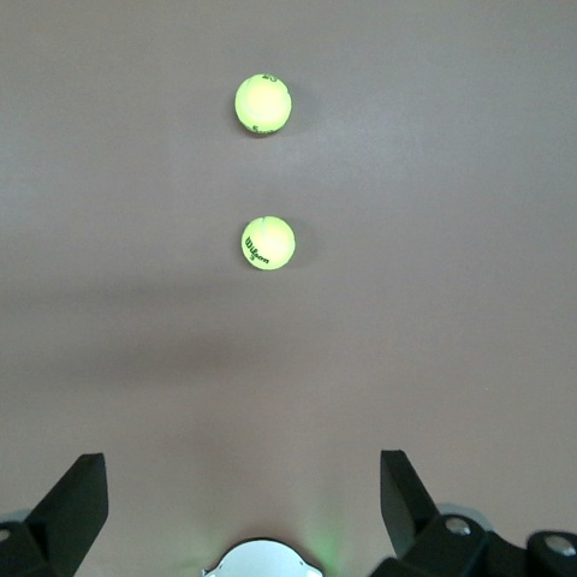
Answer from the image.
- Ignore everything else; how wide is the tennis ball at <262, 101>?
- 6.5 cm
